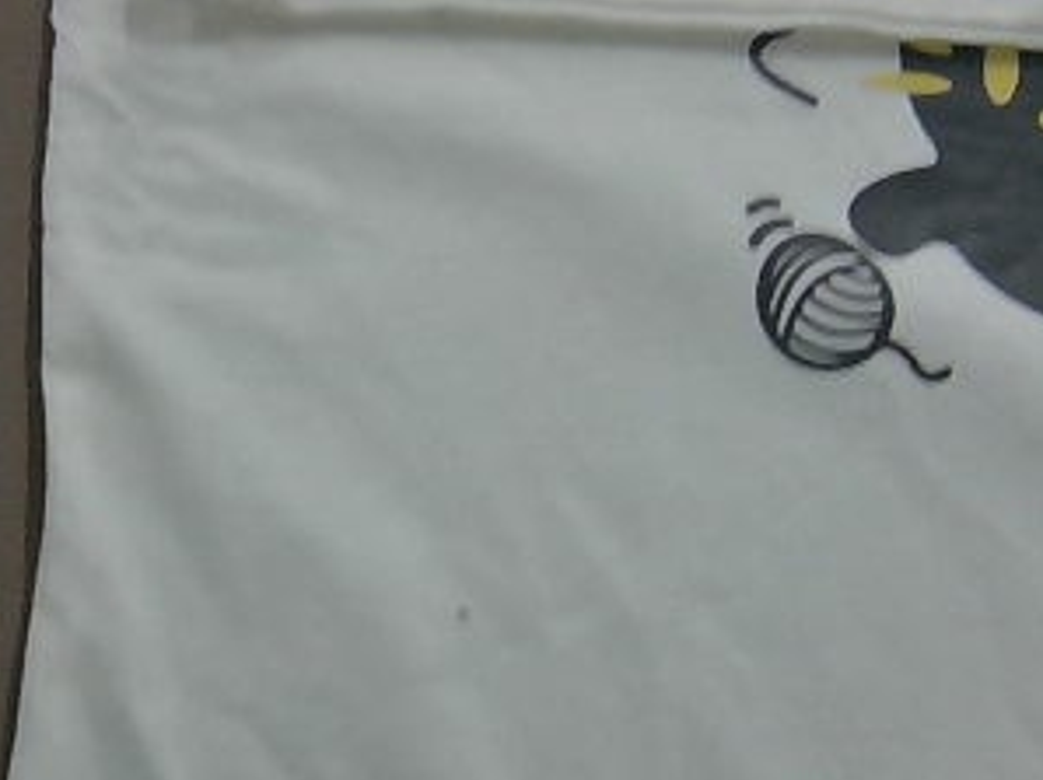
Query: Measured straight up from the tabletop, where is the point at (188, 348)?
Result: 0.0 centimetres
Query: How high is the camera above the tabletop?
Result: 27.1 centimetres
